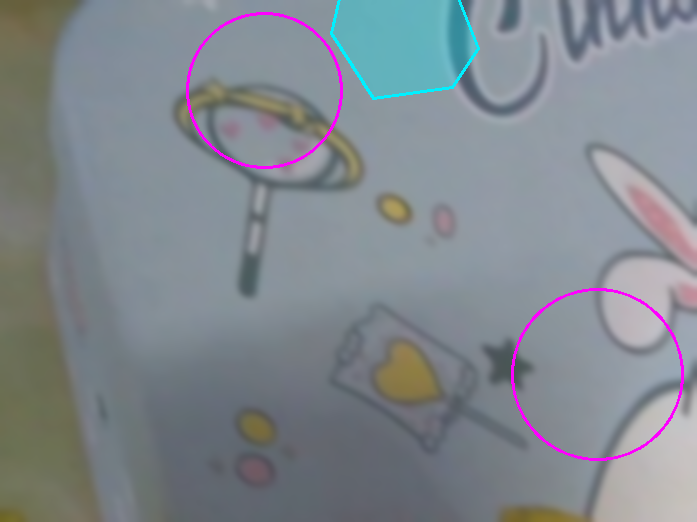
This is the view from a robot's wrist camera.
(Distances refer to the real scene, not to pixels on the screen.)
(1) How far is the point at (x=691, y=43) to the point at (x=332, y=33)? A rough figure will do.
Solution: 5 cm
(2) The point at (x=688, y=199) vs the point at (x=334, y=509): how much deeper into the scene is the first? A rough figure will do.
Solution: 3 cm
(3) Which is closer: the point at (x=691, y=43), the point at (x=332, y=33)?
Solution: the point at (x=332, y=33)
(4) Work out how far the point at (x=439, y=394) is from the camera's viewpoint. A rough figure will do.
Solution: 10 cm
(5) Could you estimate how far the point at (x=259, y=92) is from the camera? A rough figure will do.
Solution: 11 cm
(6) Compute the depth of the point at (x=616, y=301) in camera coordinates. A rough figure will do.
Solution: 11 cm
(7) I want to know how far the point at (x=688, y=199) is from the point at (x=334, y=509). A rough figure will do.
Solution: 6 cm
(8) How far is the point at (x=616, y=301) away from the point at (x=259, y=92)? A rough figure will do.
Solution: 5 cm
